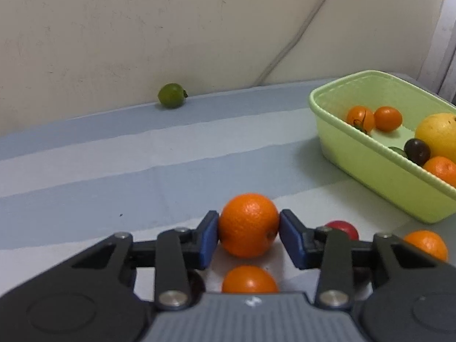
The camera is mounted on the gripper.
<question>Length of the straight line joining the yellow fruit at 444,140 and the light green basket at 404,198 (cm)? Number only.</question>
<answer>7.8</answer>
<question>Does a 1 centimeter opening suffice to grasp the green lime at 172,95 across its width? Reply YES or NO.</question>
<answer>NO</answer>
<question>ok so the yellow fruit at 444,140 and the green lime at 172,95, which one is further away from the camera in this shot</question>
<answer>green lime</answer>
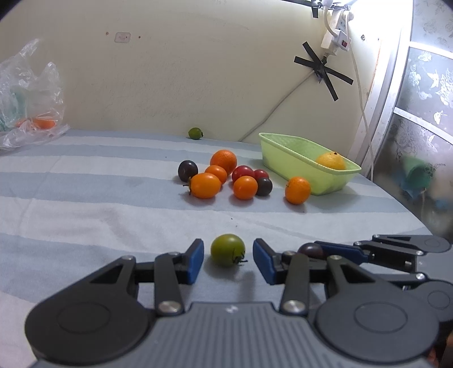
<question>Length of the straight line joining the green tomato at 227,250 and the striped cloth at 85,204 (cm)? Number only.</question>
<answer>15.2</answer>
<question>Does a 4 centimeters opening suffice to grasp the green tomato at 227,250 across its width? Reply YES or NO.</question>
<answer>YES</answer>
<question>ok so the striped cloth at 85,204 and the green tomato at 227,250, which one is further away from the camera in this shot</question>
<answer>striped cloth</answer>
